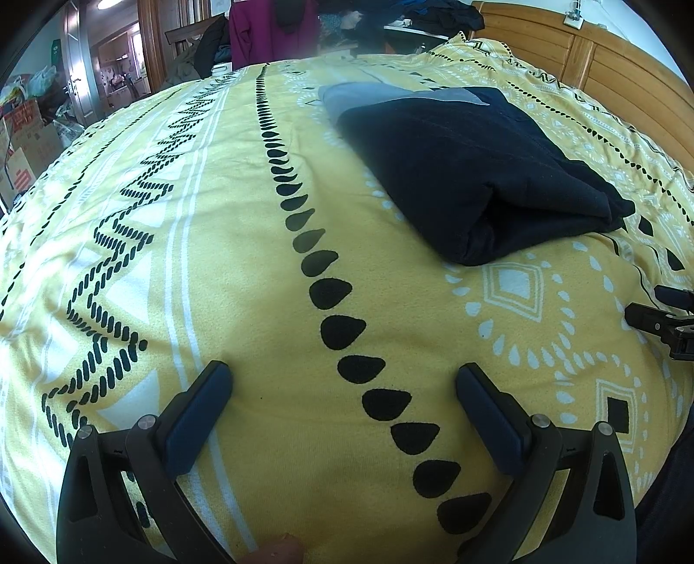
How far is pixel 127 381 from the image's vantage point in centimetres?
9.4

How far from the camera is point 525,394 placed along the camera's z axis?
0.097 meters

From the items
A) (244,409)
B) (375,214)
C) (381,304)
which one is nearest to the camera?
(244,409)

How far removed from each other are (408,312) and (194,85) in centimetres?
94.3

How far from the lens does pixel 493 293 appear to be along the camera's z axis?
128mm

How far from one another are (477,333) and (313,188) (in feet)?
0.452

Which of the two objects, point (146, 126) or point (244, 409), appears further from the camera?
point (146, 126)

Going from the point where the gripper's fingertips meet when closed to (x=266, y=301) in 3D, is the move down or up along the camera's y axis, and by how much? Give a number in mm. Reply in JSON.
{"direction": "up", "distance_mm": 28}

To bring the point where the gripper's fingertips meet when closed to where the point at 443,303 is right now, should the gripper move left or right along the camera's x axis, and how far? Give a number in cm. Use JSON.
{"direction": "right", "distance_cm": 4.7}

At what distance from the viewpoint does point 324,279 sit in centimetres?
13.5

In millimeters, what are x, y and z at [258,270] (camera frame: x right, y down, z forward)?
(-47, -9, 137)

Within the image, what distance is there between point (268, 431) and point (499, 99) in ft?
1.350

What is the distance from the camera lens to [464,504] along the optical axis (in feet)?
0.235

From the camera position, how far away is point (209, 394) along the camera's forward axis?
8.6 centimetres

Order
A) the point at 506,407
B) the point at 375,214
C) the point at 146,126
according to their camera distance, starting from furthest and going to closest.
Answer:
the point at 146,126 > the point at 375,214 > the point at 506,407

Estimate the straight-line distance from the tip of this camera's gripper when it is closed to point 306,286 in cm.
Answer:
4.0

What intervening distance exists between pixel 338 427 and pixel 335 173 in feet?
0.553

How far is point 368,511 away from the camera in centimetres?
7.5

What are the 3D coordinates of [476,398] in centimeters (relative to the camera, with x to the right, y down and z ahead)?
(4.7, 4.1, 8.5)

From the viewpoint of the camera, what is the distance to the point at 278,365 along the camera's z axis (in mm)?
110

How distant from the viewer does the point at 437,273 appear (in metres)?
0.138

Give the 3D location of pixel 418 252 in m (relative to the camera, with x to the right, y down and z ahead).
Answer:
(0.039, -0.019, 0.146)

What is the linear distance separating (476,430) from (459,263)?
86 mm

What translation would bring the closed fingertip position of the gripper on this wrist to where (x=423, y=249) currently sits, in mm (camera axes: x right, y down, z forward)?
(43, -56, 17)

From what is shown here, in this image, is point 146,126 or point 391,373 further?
point 146,126

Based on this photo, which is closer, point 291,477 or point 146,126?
point 291,477

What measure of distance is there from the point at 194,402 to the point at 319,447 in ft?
0.161
